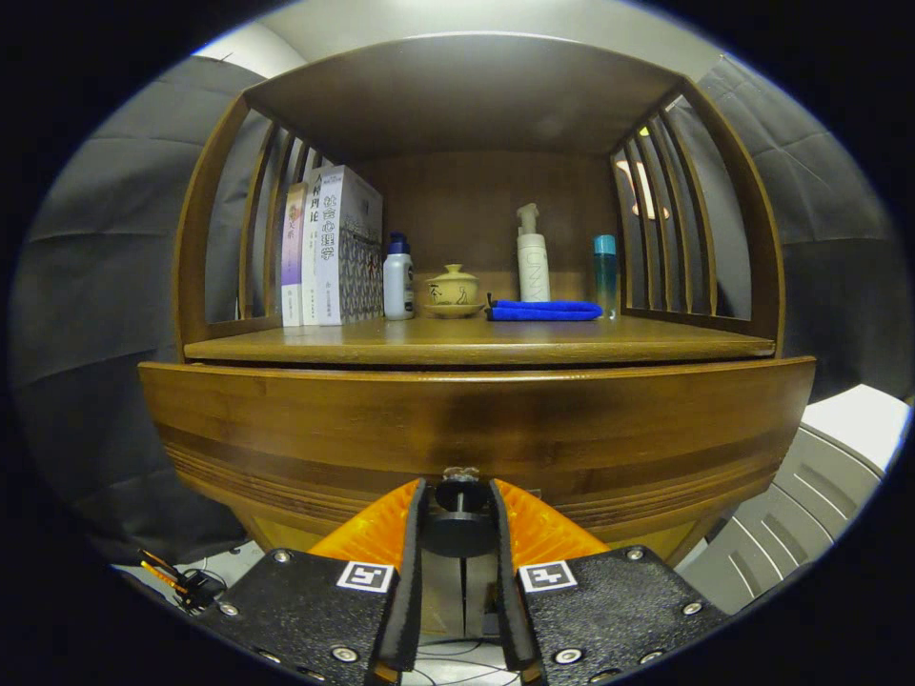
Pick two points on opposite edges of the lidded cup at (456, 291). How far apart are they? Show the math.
Actual size ≈ 6.9 cm
Edge pixels: (428, 291), (478, 291)
Apparent size = 478 - 428 = 50 px
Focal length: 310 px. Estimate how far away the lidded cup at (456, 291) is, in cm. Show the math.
Depth = focal length * actual size / apparent size = 310 * 6.9 / 50 = 42.8 cm
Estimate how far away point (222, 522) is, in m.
0.67
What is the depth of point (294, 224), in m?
0.35
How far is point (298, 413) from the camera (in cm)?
17.2
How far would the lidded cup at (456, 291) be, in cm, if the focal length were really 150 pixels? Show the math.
Depth = focal length * actual size / apparent size = 150 * 6.9 / 50 = 20.7 cm
